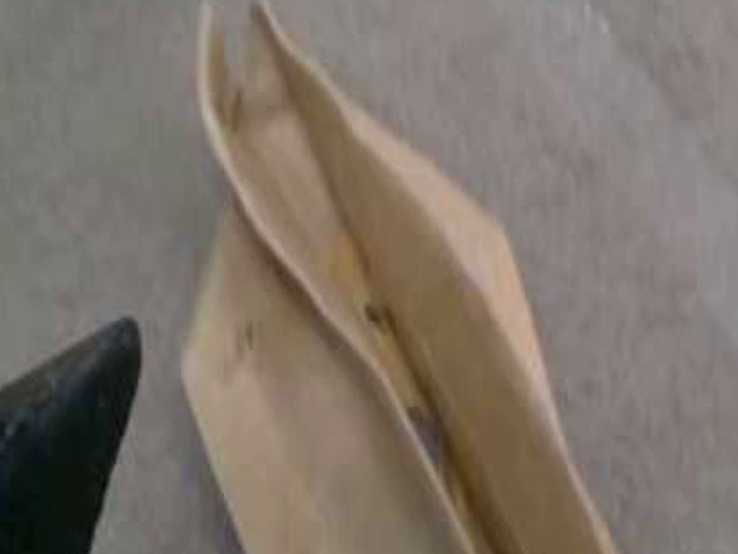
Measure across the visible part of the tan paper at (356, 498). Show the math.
Actual span ≈ 8.3 cm
Endpoints: (242, 543), (558, 420)
Span in pixels = √((558 - 242)² + (543 - 420)²) = 339 px
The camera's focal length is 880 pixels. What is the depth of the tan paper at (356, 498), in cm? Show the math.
Depth = focal length × actual span / span in pixels = 880 × 8.3 / 339 = 21.5 cm
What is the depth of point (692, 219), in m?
0.339
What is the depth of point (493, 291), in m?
0.240
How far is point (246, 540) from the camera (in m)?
0.222
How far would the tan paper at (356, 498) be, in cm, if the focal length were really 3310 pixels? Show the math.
Depth = focal length × actual span / span in pixels = 3310 × 8.3 / 339 = 81.0 cm
